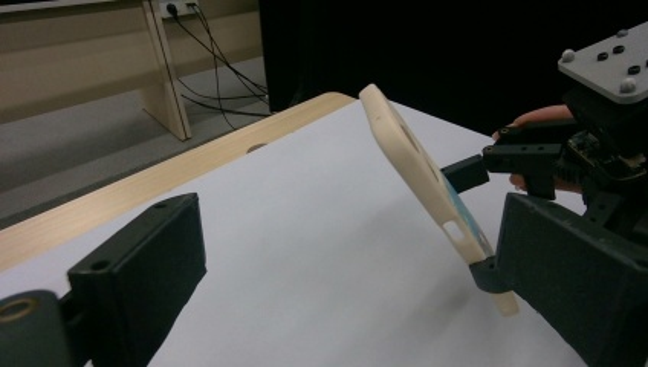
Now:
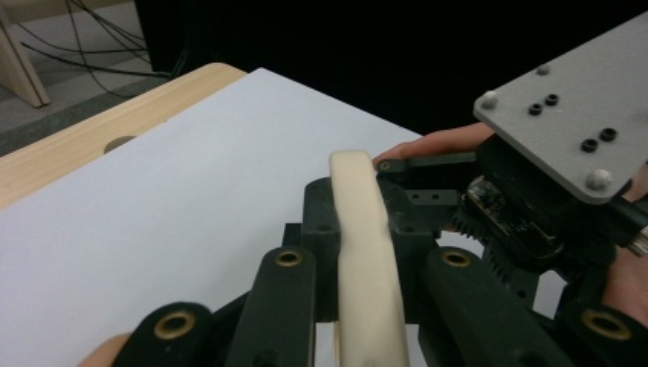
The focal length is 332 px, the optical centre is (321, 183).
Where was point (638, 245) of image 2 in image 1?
out of view
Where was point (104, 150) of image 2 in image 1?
[247, 151]
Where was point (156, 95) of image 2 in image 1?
[284, 116]
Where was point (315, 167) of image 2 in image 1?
hidden
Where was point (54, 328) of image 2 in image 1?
[214, 262]
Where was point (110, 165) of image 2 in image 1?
[252, 161]
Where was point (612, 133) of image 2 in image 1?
moved
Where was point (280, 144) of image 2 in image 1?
hidden
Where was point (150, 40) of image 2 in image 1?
[272, 85]
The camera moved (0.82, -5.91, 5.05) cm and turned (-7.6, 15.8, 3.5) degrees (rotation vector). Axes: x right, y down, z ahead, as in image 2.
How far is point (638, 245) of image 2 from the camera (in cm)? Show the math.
In image 1: out of view, so can't triangulate
Depth ≈ 12.4 cm
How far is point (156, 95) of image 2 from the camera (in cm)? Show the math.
In image 1: (284, 116)
Lens distortion: small
Corrected for the turn = (284, 116) rotated by (7.6, -15.8, -3.5) degrees = (176, 67)
Shift in y = 67 − 95 = -28 px
Pixels from centre = 67 − 183 = -116 px
Depth = (focal length × move down − pixels from centre × move ahead) ÷ shift = (332 × (-5.91) − (-116) × 5.05) ÷ (-28) = (-1962.12 − (-585.8)) ÷ (-28) = -1376.32 ÷ (-28) = 49.2 cm
